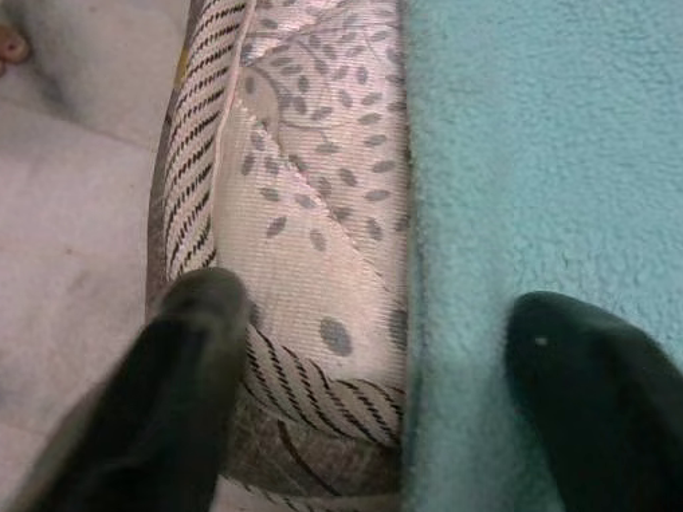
[request] Looking at this photo, would you say the surface at [423, 375] is nearer to the camera than the surface at [667, 6]?
[reply] Yep
[request] Quick check: how far is the surface at [340, 209] from the surface at [667, 6]? In centimetres, please. A rough figure will do. Just the number.
[reply] 9
[request] Which is nearest the camera out of the surface at [340, 209] and the surface at [50, 66]?
[reply] surface at [340, 209]
[request] What distance separates the surface at [636, 2] from the camera? In centimetres, please. A rough figure will do. Just the number.
[reply] 12
[request] How far is the surface at [337, 99] from me, looking through this camera? In centimetres, please. A rough figure will do. Just the number.
[reply] 11
[request] The surface at [337, 99] from the surface at [50, 66], distance? In centimetres, please. A rough figure will do. Just the number.
[reply] 61
[request] How far away from the viewer does the surface at [281, 291] sit? In centimetres, please. A rough figure will do. Just the number.
[reply] 10
